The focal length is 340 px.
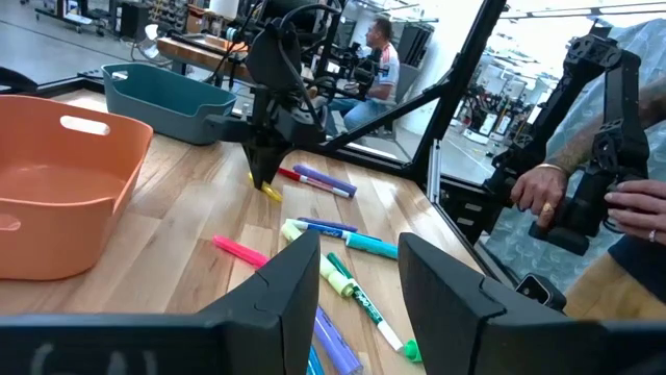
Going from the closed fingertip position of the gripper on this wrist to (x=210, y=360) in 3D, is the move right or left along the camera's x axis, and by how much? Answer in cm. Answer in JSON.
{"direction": "left", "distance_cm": 2.3}

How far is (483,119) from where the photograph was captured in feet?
13.882

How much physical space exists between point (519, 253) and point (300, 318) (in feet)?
8.803

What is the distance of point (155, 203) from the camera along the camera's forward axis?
405 millimetres

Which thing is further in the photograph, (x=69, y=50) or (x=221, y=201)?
(x=69, y=50)

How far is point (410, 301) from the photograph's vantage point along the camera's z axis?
0.317ft

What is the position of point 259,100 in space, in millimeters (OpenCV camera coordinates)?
(-104, -125, 463)

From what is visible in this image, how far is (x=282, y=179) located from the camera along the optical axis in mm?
580

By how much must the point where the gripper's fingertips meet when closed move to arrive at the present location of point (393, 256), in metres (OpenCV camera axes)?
(0.069, 0.069, 0.349)

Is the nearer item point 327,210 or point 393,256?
point 393,256

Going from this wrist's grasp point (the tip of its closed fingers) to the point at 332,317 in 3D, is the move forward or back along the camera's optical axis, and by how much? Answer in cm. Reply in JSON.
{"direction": "forward", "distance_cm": 22.1}

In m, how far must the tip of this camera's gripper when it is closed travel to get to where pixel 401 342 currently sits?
0.261

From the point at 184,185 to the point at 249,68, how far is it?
7.16 inches

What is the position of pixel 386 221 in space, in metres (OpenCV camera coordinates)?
(0.085, 0.050, 0.565)

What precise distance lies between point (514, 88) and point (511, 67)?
24.8cm

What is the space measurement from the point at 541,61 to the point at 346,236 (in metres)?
4.275

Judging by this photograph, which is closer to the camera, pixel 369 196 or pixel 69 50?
pixel 369 196

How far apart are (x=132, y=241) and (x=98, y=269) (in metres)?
0.047

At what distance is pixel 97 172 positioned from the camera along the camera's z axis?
1.329ft

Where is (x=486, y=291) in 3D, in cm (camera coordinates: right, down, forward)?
(3.1, 2.0, 6.8)

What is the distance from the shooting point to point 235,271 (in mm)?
346

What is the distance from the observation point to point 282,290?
66 mm

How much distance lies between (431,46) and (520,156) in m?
3.815

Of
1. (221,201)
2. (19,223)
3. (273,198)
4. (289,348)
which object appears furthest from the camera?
(273,198)

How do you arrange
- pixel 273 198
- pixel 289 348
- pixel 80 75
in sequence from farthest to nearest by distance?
pixel 80 75 > pixel 273 198 > pixel 289 348

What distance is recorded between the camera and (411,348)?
12.36 inches

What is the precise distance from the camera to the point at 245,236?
402 mm
